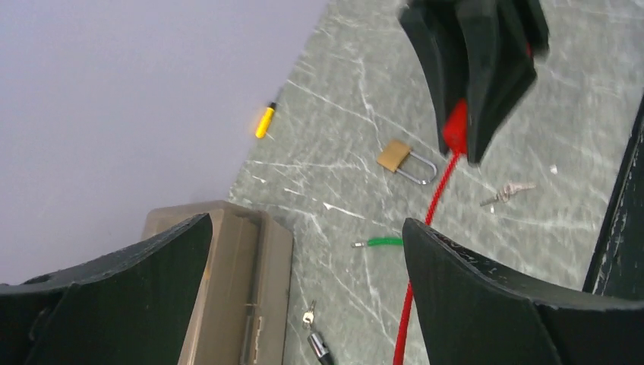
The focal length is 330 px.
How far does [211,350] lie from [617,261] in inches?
21.96

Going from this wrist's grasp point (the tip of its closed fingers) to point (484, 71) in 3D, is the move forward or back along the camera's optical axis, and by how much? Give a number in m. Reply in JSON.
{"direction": "forward", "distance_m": 0.064}

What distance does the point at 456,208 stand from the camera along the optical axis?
1.787 feet

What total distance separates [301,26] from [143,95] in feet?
1.50

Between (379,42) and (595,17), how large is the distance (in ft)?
1.30

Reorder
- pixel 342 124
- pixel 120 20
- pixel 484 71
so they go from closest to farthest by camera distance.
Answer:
pixel 484 71 → pixel 120 20 → pixel 342 124

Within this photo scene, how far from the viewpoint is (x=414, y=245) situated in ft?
0.44

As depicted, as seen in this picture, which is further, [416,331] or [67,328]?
[416,331]

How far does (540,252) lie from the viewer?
46.6 centimetres

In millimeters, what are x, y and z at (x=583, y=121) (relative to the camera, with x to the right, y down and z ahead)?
(406, -98, 502)

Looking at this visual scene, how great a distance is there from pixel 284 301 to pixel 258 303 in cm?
9.1

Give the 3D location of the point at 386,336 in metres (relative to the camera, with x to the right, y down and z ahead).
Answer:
(0.104, 0.243, 0.523)

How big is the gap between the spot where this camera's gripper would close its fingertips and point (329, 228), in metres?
0.50

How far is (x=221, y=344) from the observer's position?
18.61 inches

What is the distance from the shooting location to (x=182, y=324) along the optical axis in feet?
0.39

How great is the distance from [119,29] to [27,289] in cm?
63.4

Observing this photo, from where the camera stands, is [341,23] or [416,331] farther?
[341,23]

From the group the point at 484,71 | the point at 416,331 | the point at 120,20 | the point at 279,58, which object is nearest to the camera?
the point at 484,71

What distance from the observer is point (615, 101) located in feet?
1.61

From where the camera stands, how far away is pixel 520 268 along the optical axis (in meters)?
0.47

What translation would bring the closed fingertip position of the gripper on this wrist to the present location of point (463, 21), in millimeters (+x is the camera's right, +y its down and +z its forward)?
(94, -118, 51)

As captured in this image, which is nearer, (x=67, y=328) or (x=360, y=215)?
(x=67, y=328)

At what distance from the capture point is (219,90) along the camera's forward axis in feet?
2.40

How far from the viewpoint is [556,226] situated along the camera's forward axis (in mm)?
469

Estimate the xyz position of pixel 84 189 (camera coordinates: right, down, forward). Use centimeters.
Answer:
(-42.0, 0.9, 57.6)

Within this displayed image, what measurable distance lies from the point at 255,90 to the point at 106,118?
33.9 centimetres

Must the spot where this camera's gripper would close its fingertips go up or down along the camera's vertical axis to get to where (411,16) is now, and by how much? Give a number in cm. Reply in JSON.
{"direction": "up", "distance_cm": 13.1}
